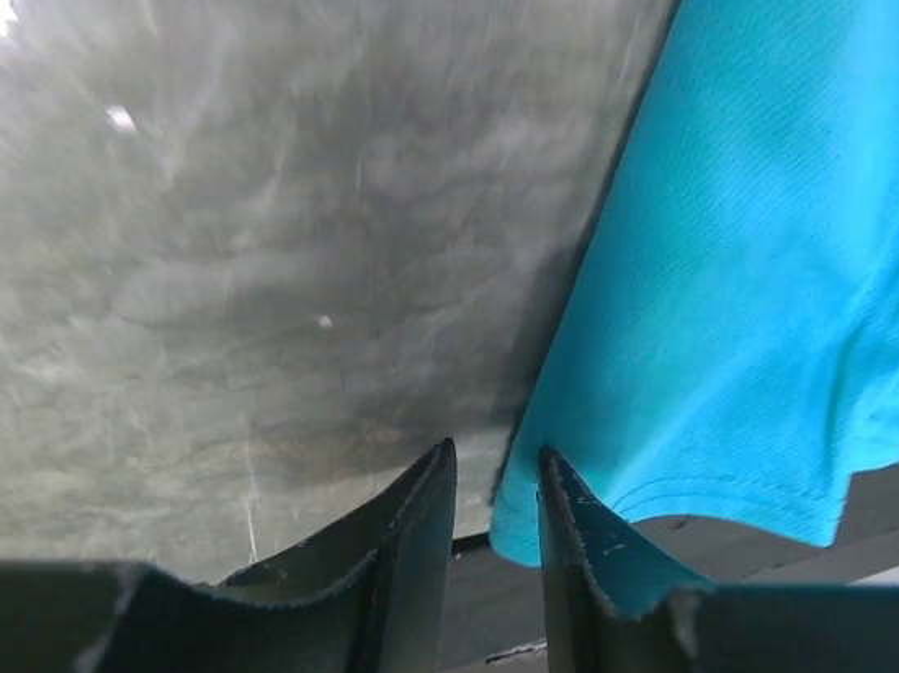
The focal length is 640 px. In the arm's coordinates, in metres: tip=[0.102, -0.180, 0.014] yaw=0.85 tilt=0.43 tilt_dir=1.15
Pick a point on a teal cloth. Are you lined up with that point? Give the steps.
Teal cloth: pixel (808, 296)
Where the gripper would land: (482, 433)
Gap right in the picture ≈ 0.071 m
Gap up in the picture ≈ 0.033 m
Picture right, in the arm's axes = (cos(yaw), sin(yaw)) = (cos(0.85), sin(0.85)) = (0.660, 0.751)
Picture up, in the arm's axes = (-sin(yaw), cos(yaw)) = (-0.751, 0.660)
Move = gap right × picture right + gap up × picture up = 0.071 × (0.660, 0.751) + 0.033 × (-0.751, 0.660) = (0.022, 0.075) m
Goal = tip + move = (0.102, -0.180) + (0.022, 0.075) = (0.124, -0.105) m
Length of the move = √(0.022² + 0.075²) = 0.078 m
Lined up (within 0.02 m)? 0.078 ≥ 0.02, so no
